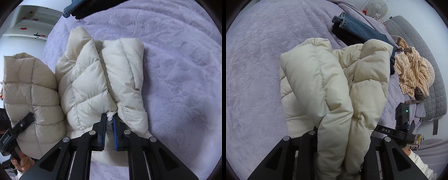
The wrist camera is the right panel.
Query: How far back from the lens is the point at (370,38)?
Result: 14.8 inches
Query: How far back from the lens is the point at (286,130)?
Result: 6.9 inches
Query: How far back from the lens is the point at (309,82)?
Result: 2.5 inches
Query: How far back from the lens is the point at (306,96)?
Result: 2.5 inches
Query: How far back from the lens is the point at (361,113)?
Result: 2.6 inches
Query: How far back from the lens is the point at (293,42)?
Result: 9.6 inches
